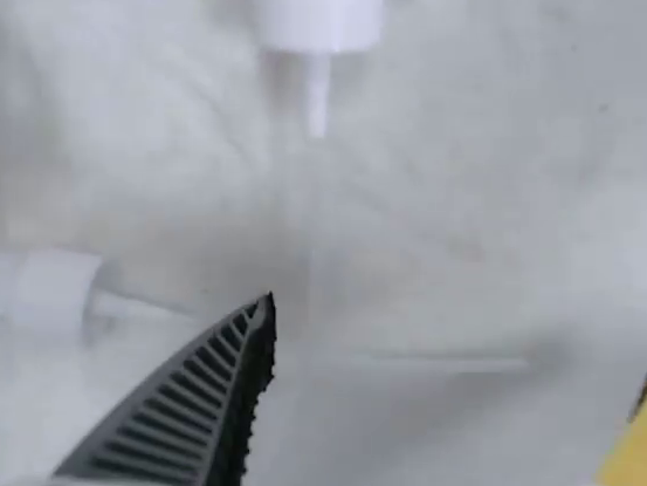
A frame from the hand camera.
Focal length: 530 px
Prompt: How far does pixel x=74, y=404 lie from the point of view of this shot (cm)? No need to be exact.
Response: Approximately 17 centimetres.

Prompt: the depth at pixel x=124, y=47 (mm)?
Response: Estimated at 112 millimetres.

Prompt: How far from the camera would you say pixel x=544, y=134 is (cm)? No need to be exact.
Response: About 12 centimetres.

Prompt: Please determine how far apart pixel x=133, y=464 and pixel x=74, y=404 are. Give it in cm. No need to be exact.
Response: The distance is about 10 centimetres.

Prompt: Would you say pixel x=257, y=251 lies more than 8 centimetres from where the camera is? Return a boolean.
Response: true

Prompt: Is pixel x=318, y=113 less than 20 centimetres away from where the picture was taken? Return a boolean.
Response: true

